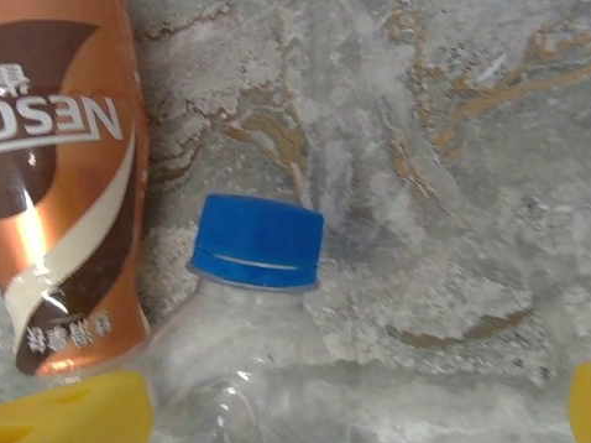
<question>For the gripper to distance itself from the blue-capped bottle at pixel (251, 430), does it need to move left or right?</question>
<answer>right</answer>
<question>To get to the blue cap at pixel (255, 241), what vertical direction in the photo does the blue-capped bottle at pixel (251, 430) need to move in?</question>
<answer>up</answer>
<question>In this photo, which way must the brown bottle at pixel (51, 118) travel vertically to reach the blue-capped bottle at pixel (251, 430): up or down?</question>
<answer>down</answer>
